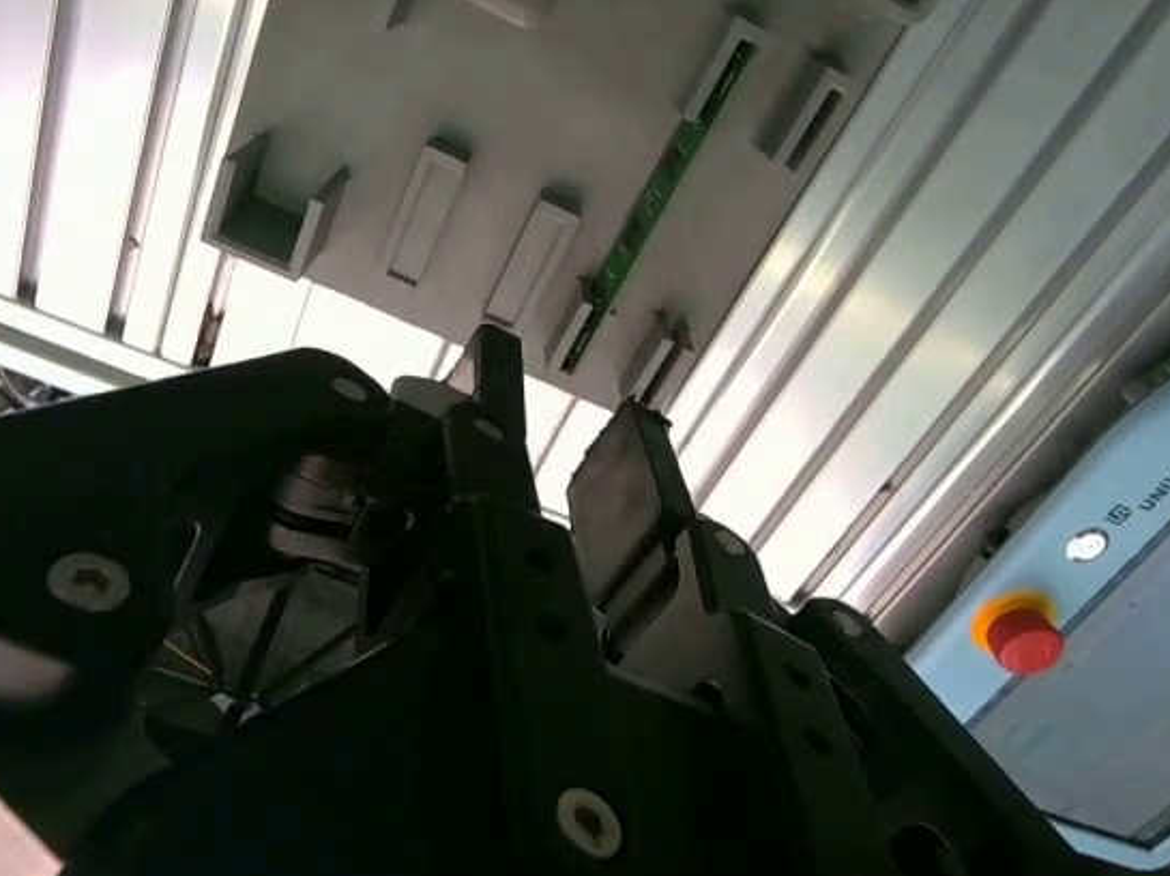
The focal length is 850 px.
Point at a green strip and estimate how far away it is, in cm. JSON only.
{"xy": [604, 288], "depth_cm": 33.3}
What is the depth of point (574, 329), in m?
0.34
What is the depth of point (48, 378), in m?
0.39
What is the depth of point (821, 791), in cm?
8.0
